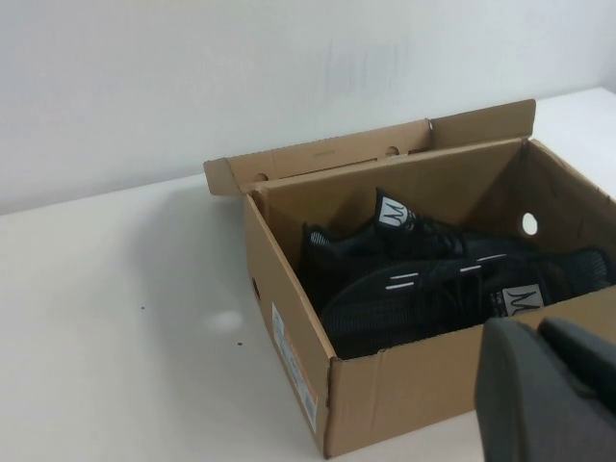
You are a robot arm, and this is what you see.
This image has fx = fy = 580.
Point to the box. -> x=404, y=395
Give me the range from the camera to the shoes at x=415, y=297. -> About 19.2 inches.
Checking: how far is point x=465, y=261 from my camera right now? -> About 20.5 inches.
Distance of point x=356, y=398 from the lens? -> About 16.1 inches.
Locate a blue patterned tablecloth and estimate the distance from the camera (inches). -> Blue patterned tablecloth not found.
